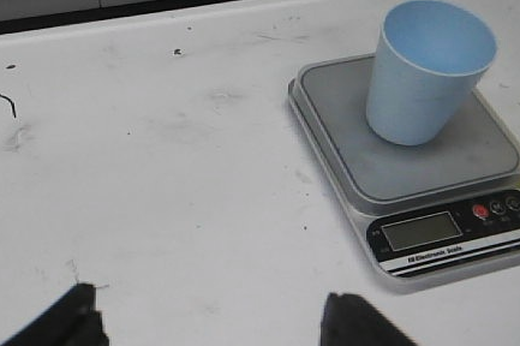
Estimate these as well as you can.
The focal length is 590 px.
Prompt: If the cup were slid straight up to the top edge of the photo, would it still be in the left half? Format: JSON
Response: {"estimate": "no"}

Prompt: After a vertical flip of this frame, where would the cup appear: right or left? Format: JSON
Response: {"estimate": "right"}

